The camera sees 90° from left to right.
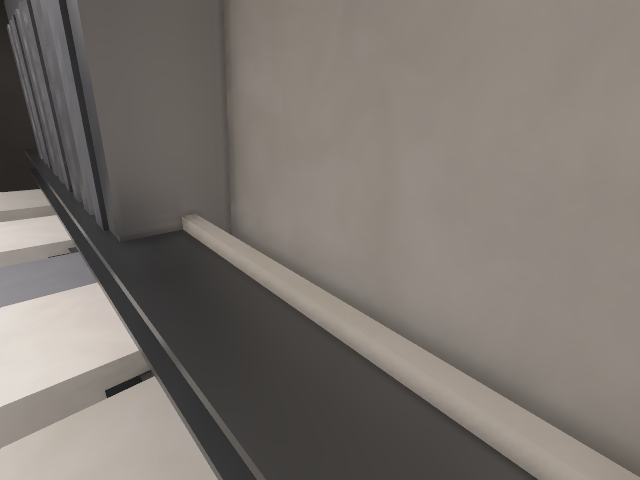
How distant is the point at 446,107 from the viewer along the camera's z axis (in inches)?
27.90

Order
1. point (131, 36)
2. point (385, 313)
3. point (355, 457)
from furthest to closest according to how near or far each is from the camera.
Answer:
point (131, 36) > point (385, 313) > point (355, 457)

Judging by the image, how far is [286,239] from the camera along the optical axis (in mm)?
1246

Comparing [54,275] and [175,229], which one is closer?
[175,229]

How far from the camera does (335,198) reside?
3.316ft

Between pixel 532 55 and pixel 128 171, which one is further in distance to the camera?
pixel 128 171

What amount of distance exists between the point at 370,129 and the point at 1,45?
4851mm

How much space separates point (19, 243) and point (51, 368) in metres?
1.311

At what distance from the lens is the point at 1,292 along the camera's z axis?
4.834 ft

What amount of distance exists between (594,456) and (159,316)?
2.961ft

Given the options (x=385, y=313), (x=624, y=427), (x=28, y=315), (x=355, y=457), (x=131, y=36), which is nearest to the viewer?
(x=355, y=457)

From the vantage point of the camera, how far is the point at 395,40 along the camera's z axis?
759 mm

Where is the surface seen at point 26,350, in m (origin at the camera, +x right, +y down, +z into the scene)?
(-0.939, 0.354, 1.027)

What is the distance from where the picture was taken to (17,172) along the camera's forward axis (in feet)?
12.874

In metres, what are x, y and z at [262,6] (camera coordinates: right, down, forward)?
(-0.190, -0.772, 1.060)

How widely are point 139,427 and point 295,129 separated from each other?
988 mm

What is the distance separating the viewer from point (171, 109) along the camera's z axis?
1.201 m

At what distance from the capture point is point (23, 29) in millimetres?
1784

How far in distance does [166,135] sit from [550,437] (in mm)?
1381

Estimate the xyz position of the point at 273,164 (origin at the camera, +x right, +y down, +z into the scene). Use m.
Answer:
(-0.174, -0.283, 1.202)

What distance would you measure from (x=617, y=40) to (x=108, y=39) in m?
1.283

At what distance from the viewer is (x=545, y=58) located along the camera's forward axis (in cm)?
56.9

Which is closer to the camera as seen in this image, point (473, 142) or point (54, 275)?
point (473, 142)
